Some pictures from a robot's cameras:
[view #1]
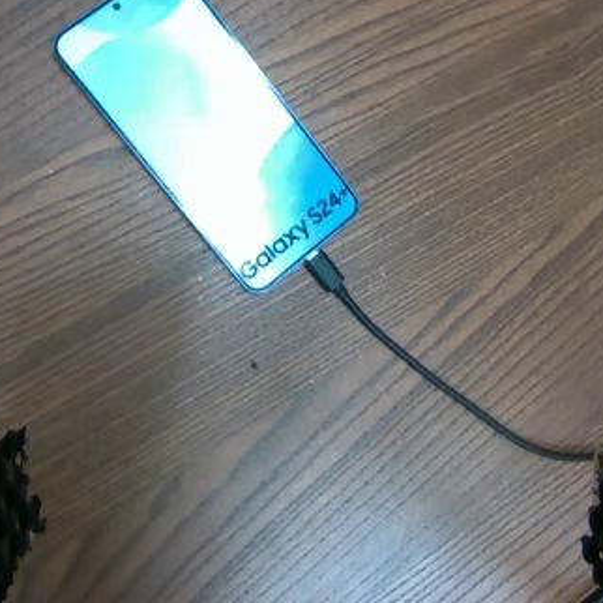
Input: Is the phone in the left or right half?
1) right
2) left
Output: 2
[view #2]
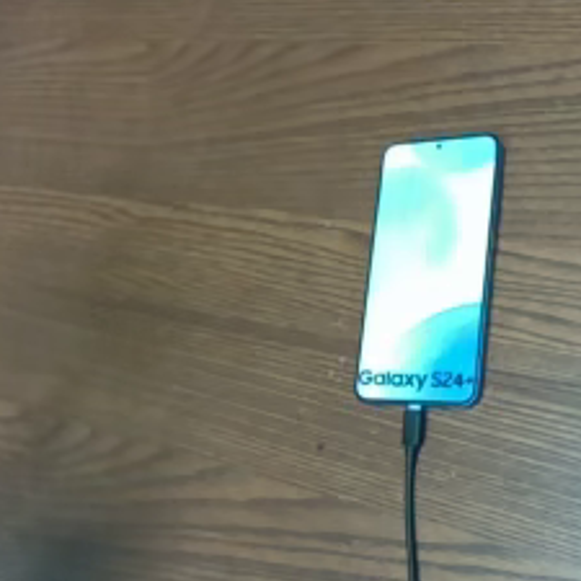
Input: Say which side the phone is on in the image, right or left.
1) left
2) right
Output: 2
